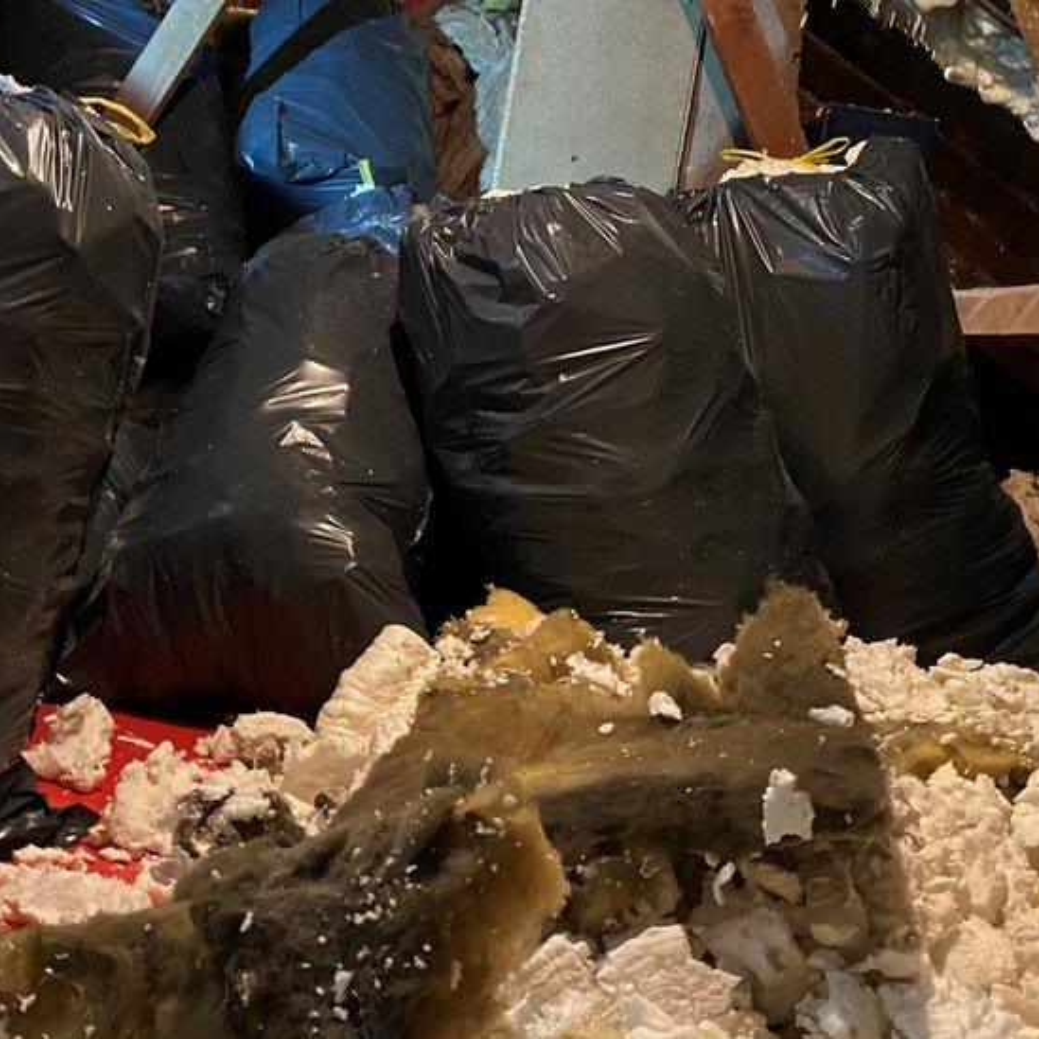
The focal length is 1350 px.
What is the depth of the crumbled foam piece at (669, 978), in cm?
97.9
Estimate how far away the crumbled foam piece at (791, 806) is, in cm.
97.7
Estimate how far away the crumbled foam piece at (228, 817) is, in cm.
123.0
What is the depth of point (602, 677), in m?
1.305
